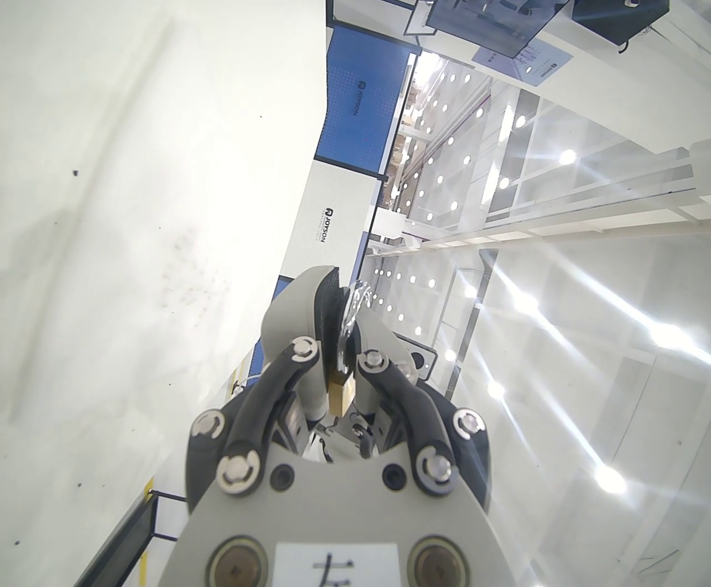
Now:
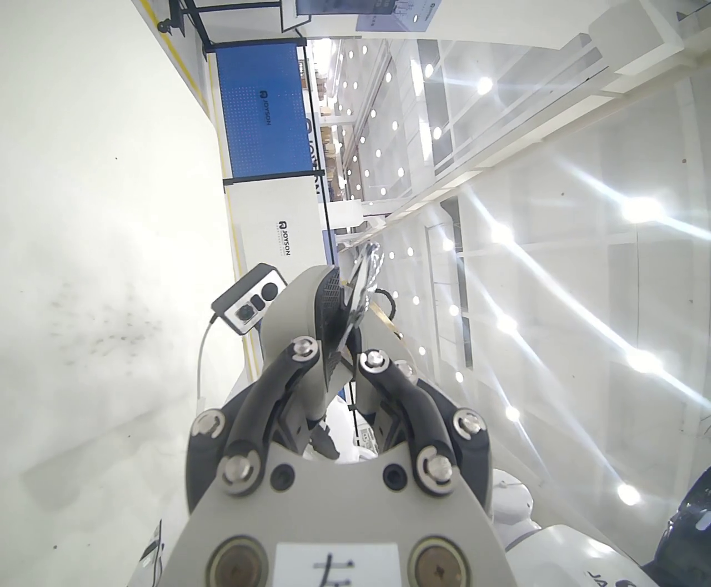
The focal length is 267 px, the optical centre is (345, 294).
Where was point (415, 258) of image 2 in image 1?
[434, 291]
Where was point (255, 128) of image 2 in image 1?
[340, 112]
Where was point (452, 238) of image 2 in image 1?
[477, 287]
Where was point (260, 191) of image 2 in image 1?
[320, 172]
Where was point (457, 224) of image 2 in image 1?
[487, 276]
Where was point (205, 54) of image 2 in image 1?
[327, 27]
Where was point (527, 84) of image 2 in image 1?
[609, 173]
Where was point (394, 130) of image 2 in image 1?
[464, 164]
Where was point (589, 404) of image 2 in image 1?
[542, 497]
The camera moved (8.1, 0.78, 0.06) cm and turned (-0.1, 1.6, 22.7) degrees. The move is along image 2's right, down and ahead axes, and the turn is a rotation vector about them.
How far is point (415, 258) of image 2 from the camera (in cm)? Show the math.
Same point in image 1: (434, 291)
Lens distortion: small
With the camera's turn undone = (434, 291) rotated by (0.1, -1.6, -22.7) degrees = (418, 258)
Shift in x = 418 − 415 = 3 px, too small to triangulate
Depth by eye ≈ 640.3 cm
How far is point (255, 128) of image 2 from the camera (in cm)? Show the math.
Same point in image 1: (340, 112)
Lens distortion: small
With the camera's turn undone = (340, 112) rotated by (0.1, -1.6, -22.7) degrees = (262, 128)
Shift in x = 262 − 255 = 7 px, too small to triangulate
Depth by eye ≈ 264.9 cm
